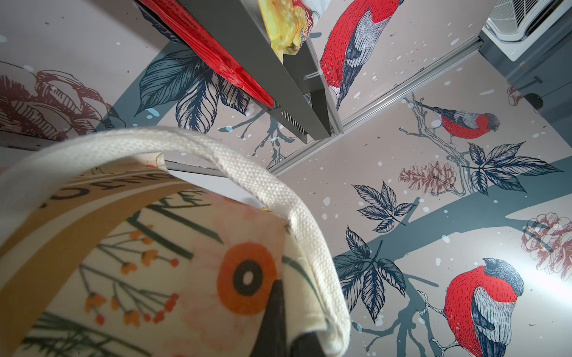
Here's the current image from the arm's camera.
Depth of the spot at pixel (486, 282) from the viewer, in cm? It's about 63.7 cm away.
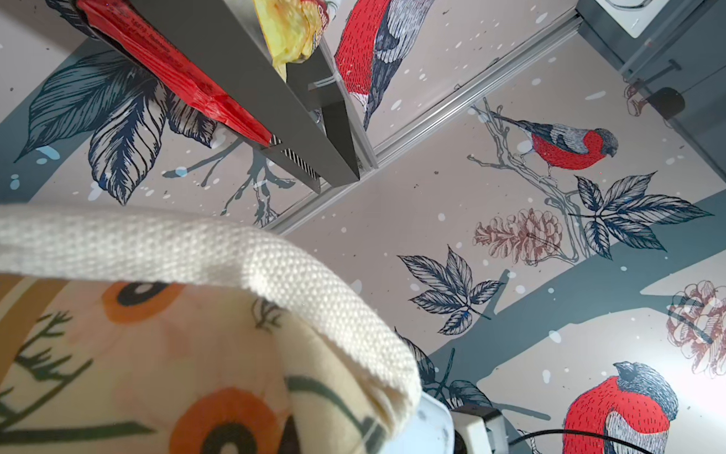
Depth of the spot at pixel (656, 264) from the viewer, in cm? It's about 82.2 cm away.
